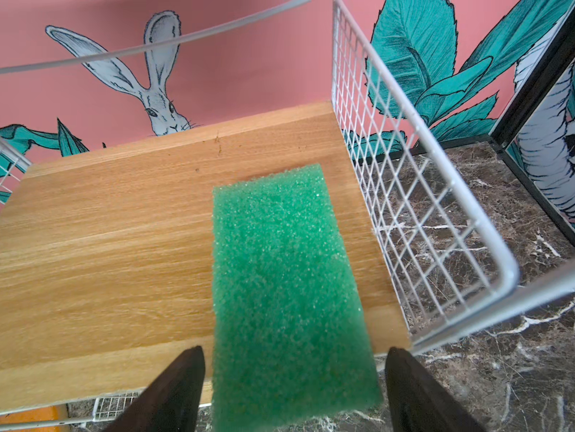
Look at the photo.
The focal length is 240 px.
camera to the point at (34, 346) distance pls
(1) 0.21 metres
(2) 0.33 metres
(3) 0.50 metres
(4) 0.14 metres
=> 4
Which is the closer of the two, the point at (73, 212) or the point at (415, 389)?
(1) the point at (415, 389)
(2) the point at (73, 212)
=> 1
For this image, determine the depth of the point at (286, 260).
(1) 0.12 metres
(2) 0.22 metres
=> 1
Would you say the point at (340, 161) lies more than 0.41 metres from where the camera is?
(1) Yes
(2) No
=> 2
